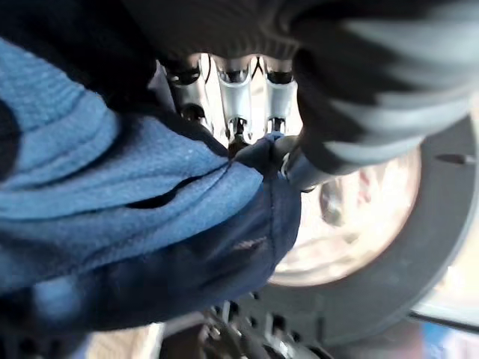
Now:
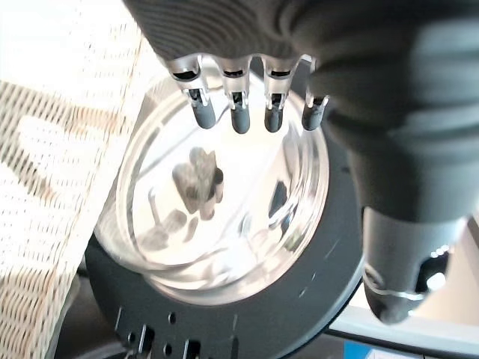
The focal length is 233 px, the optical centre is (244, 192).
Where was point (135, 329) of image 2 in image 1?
[219, 304]
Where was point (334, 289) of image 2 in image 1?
[425, 274]
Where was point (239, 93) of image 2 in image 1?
moved
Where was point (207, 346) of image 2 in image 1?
[292, 322]
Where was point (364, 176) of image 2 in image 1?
on the gripper
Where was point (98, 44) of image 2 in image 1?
hidden
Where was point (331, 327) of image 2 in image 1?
[413, 309]
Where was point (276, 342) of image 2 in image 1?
[363, 321]
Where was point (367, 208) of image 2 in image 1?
on the gripper
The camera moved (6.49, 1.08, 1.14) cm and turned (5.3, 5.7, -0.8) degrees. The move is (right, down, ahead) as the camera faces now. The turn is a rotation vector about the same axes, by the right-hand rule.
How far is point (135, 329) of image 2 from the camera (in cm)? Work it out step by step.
Same point in image 1: (219, 304)
Lens distortion: small
With the camera's turn undone = (219, 304) rotated by (-5.3, -5.7, 0.8) degrees = (191, 333)
Shift in x = 191 - 135 = 56 px
Pixels from centre = 191 - 244 = -53 px
Depth = (focal length * move right - pixels from centre * move ahead) / shift = (233 * 6.49 - (-53) * 1.14) / 56 = (1512.17 - (-60.42)) / 56 = 1572.59 / 56 = 28.1 cm
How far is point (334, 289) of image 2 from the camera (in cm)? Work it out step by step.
Same point in image 1: (425, 274)
Lens distortion: small
With the camera's turn undone = (425, 274) rotated by (-5.3, -5.7, 0.8) degrees = (395, 295)
Shift in x = 395 - 334 = 61 px
Pixels from centre = 395 - 244 = 151 px
Depth = (focal length * move right - pixels from centre * move ahead) / shift = (233 * 6.49 - 151 * 1.14) / 61 = (1512.17 - 172.14) / 61 = 1340.03 / 61 = 22.0 cm
